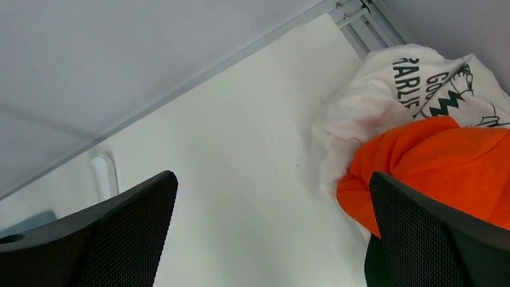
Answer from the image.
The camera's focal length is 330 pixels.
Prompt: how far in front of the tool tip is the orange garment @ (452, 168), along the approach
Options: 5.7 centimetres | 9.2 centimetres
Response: 9.2 centimetres

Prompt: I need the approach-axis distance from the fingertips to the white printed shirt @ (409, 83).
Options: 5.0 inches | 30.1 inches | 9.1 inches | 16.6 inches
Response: 9.1 inches

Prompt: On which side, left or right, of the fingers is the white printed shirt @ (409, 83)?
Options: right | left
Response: right

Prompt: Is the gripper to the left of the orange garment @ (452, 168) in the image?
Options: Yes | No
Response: Yes

